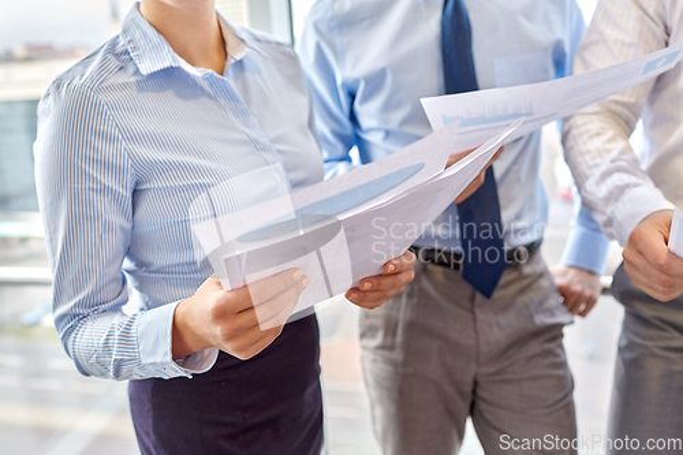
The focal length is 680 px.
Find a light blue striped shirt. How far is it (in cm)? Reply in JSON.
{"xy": [153, 181], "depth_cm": 75.1}
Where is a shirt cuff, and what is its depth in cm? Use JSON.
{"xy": [163, 346], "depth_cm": 69.5}
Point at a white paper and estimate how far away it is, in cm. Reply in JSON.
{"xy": [353, 226], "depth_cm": 60.2}
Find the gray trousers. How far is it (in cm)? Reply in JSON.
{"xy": [470, 364], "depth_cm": 99.9}
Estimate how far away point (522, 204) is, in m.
1.022
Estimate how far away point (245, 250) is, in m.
0.592
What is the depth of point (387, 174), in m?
0.622
